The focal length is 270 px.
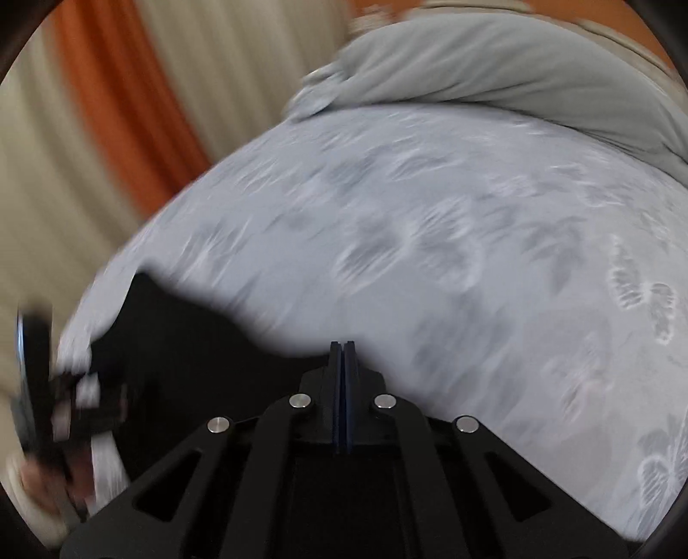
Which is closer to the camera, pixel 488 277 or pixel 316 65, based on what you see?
pixel 488 277

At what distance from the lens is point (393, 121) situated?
19.13 inches

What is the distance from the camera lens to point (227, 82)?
973mm

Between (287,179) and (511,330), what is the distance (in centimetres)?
37.9

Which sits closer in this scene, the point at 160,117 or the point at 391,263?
the point at 391,263

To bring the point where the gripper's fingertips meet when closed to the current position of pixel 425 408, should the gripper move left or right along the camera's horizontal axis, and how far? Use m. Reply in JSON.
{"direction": "right", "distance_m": 0.056}

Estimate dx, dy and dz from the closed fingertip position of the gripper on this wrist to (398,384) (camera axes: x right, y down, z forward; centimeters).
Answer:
(3.9, 3.7, 4.4)

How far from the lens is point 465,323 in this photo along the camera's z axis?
7.35 inches

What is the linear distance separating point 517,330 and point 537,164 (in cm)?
29.8

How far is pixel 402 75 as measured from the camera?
0.488 metres

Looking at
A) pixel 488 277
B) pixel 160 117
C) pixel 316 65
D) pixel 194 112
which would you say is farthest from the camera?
pixel 316 65

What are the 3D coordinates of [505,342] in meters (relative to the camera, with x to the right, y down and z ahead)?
(0.123, 0.047, 0.167)

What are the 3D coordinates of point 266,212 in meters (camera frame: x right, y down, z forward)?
(-0.106, -0.096, 0.357)

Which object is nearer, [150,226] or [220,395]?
[220,395]

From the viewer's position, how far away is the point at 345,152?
0.424 meters

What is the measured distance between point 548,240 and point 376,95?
22.68 inches

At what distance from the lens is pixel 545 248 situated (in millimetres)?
205

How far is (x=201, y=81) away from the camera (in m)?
0.870

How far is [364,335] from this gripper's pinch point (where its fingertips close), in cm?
7.7

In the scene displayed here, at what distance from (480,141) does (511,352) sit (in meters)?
0.376

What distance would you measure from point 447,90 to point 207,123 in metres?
1.107

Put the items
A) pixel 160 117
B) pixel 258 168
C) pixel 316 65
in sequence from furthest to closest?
1. pixel 316 65
2. pixel 160 117
3. pixel 258 168

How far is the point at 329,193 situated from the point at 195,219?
0.256 metres

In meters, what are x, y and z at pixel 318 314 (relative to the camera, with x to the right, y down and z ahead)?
(-0.019, 0.030, 0.228)

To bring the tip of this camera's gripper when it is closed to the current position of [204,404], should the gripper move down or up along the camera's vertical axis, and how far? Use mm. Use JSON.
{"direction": "down", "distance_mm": 63}

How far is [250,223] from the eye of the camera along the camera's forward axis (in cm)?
35.0

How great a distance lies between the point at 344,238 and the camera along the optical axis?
27.9cm
